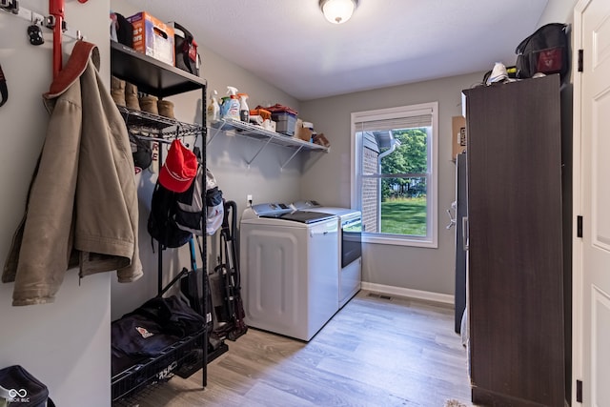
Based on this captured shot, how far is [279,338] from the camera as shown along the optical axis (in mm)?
2348

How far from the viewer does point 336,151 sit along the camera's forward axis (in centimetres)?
358

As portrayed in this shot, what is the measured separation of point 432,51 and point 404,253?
6.73 feet

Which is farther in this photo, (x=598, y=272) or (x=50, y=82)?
(x=598, y=272)

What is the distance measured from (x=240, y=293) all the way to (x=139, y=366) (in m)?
1.14

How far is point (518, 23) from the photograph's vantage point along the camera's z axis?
205cm

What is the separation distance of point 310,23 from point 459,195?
1.71 metres

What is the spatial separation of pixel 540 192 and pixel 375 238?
2.05 meters

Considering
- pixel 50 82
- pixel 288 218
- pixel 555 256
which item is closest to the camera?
pixel 50 82

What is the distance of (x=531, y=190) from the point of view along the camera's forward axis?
1.50 m

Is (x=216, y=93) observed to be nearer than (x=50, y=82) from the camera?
No

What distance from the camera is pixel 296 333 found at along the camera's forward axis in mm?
2311

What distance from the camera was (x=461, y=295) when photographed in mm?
2336

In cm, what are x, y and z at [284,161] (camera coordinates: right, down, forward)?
(-25, -50, 342)

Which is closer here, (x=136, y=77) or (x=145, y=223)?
(x=136, y=77)

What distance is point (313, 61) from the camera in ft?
8.66

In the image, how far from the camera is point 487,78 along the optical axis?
6.55ft

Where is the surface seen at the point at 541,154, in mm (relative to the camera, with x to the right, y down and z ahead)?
(1224, -251, 1475)

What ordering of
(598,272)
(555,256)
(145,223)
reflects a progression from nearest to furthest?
1. (598,272)
2. (555,256)
3. (145,223)

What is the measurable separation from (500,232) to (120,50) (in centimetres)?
211

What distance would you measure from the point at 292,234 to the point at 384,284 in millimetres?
1671

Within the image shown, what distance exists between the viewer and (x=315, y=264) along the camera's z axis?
235 cm

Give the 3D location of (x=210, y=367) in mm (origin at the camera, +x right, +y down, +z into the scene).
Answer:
(-647, 1119, 1947)
